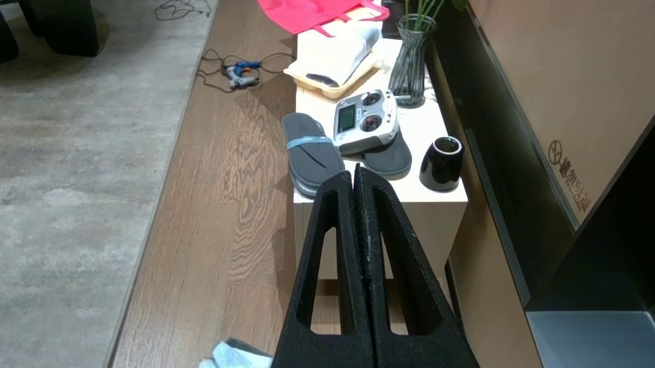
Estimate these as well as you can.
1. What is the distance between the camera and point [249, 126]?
1.81 metres.
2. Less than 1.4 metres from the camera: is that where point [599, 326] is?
Yes.
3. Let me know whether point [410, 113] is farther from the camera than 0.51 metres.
Yes.
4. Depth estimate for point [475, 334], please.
1.13 metres.
